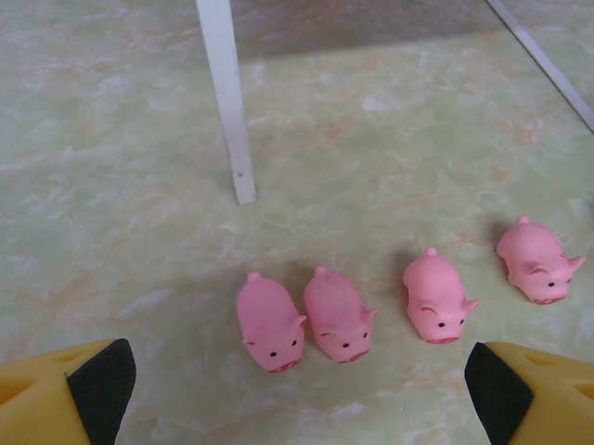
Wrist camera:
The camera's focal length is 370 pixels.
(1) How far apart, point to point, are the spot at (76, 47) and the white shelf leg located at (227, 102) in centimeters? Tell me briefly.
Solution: Around 23.3 cm, point to point.
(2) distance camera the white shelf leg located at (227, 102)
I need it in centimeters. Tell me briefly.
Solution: 16.4 cm from the camera.
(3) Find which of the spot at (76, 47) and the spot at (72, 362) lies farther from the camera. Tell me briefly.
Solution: Probably the spot at (76, 47).
